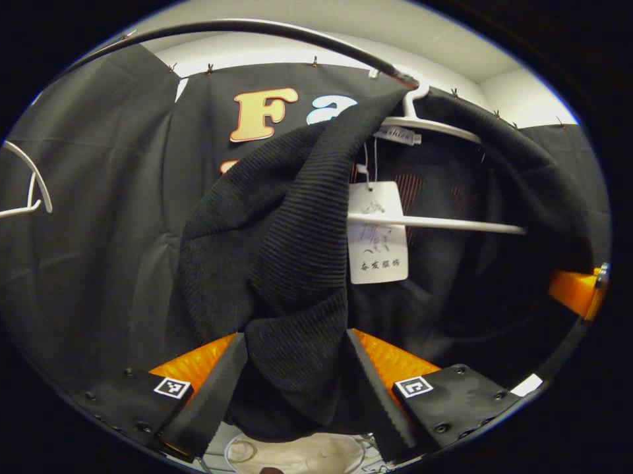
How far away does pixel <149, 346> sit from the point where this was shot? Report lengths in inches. Estimated at 21 inches.
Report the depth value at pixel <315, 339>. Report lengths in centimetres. Roughly 12 centimetres from the viewpoint.
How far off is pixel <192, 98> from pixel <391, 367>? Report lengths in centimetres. Just about 112 centimetres.
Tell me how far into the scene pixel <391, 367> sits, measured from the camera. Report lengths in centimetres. Close to 8 centimetres.
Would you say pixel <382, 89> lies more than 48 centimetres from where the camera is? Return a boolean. True
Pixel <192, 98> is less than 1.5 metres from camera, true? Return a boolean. True
